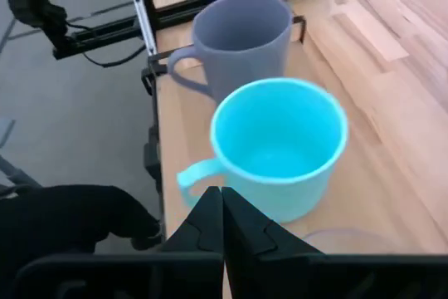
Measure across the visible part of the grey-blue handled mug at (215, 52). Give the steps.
Physical span ≈ 10.1 cm
Opposite edges: (175, 52), (287, 52)
Apparent span = 287 - 175 = 112 px
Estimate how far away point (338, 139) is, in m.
0.17
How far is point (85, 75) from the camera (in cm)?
212.0
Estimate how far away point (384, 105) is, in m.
0.44
